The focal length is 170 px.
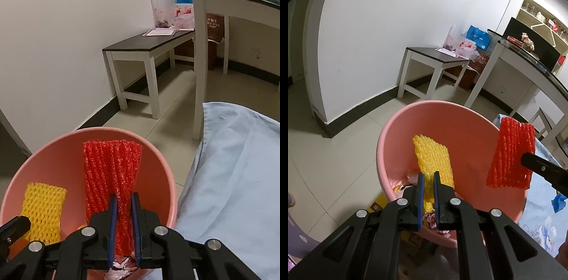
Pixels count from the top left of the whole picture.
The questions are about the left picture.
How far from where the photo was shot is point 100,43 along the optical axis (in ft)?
2.797

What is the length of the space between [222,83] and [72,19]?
1241 mm

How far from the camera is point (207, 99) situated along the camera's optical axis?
1167 mm

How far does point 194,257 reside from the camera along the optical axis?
0.061m

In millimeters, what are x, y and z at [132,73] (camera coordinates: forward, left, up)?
(1214, 49, 494)

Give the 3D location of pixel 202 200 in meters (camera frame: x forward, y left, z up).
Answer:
(0.174, -0.071, -0.065)

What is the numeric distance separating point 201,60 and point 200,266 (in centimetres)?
69.1

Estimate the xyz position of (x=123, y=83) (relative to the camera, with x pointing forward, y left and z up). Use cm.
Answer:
(115.1, 11.1, 39.9)

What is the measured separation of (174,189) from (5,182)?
1153mm

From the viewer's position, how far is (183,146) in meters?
0.880

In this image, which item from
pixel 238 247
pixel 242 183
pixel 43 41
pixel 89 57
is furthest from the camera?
pixel 89 57

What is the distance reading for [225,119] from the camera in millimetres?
255

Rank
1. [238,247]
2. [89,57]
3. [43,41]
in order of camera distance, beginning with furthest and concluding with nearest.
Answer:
[89,57]
[43,41]
[238,247]

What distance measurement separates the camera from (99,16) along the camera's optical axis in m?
0.771

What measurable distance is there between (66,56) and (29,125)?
1.211ft

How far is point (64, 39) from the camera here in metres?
0.660

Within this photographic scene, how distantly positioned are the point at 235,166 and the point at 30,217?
10.34 inches

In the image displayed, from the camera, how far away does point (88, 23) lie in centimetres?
73.7

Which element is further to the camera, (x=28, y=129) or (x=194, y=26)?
(x=194, y=26)

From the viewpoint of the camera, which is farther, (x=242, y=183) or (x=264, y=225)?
(x=242, y=183)

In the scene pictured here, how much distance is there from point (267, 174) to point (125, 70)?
1111mm

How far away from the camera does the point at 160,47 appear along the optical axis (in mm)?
818
